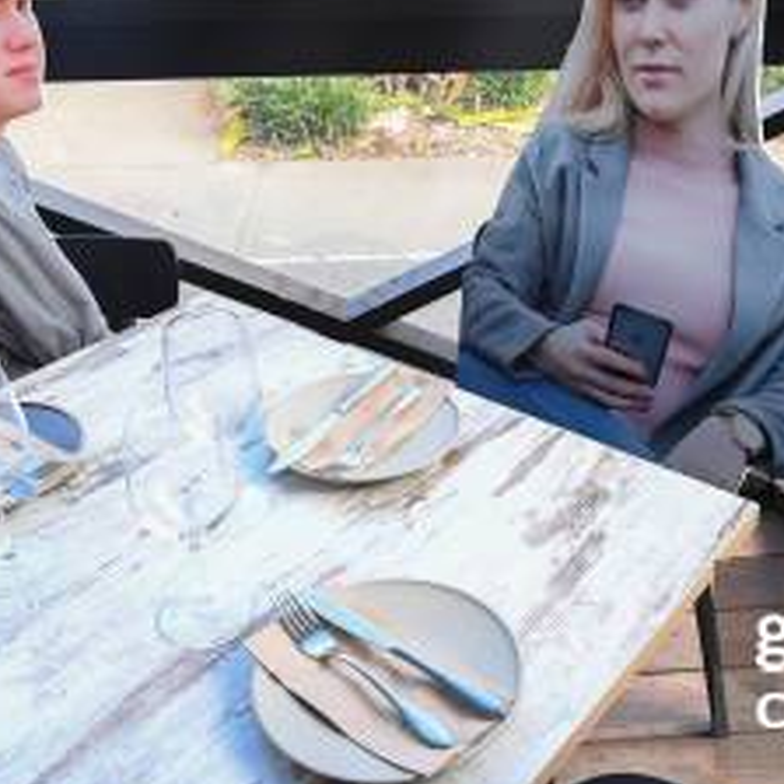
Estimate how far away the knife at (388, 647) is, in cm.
89.2
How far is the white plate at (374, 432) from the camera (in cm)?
122.8
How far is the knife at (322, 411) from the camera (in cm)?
121.9
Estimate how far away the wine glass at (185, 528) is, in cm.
108.9
